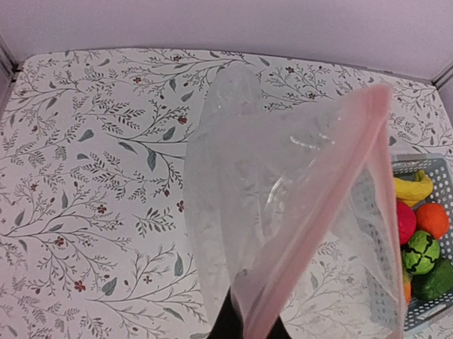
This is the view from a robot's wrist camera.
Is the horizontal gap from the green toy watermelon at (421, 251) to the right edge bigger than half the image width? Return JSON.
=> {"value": "no"}
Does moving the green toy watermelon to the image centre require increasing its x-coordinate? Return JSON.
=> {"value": "no"}
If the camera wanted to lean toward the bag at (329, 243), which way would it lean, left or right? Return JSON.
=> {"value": "right"}
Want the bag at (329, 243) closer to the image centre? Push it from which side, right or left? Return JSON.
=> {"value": "right"}
